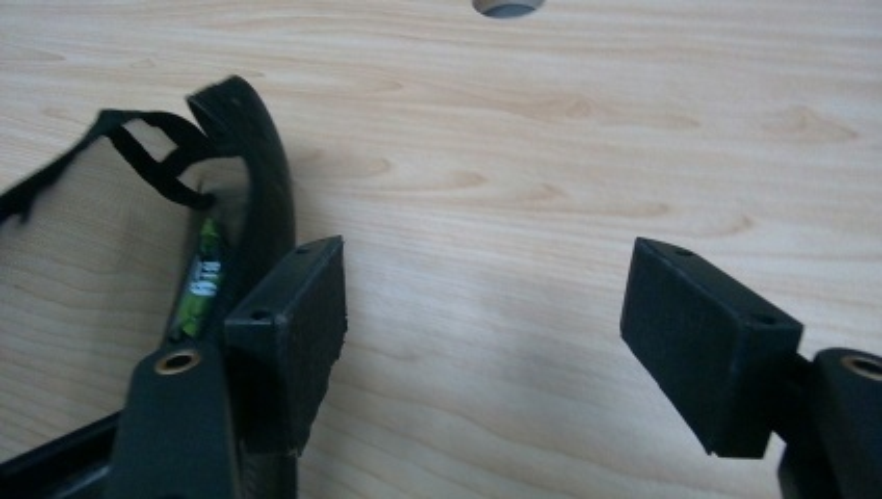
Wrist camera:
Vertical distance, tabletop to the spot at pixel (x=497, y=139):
0 centimeters.
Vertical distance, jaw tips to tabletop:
7 centimeters.
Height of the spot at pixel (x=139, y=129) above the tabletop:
5 centimeters.
